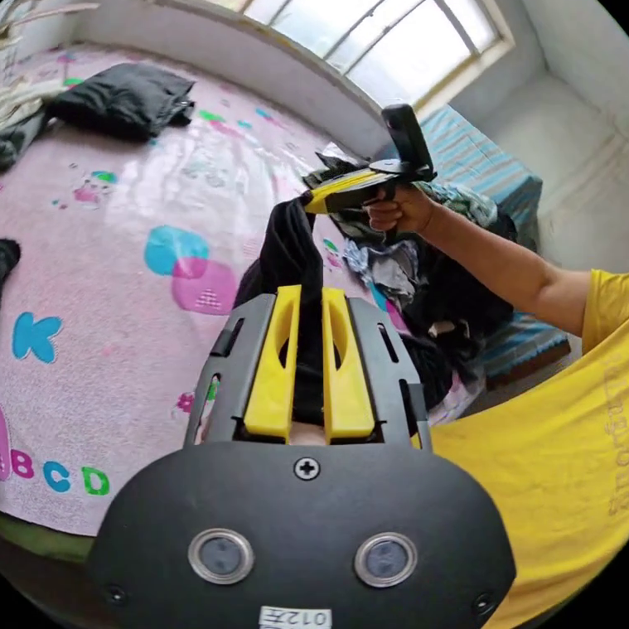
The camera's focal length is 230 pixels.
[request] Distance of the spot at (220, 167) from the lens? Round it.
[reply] 0.7 m.
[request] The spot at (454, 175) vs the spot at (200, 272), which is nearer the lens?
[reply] The spot at (200, 272).
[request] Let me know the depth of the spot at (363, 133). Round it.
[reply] 1.9 m.
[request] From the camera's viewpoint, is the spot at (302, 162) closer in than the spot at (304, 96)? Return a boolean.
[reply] True
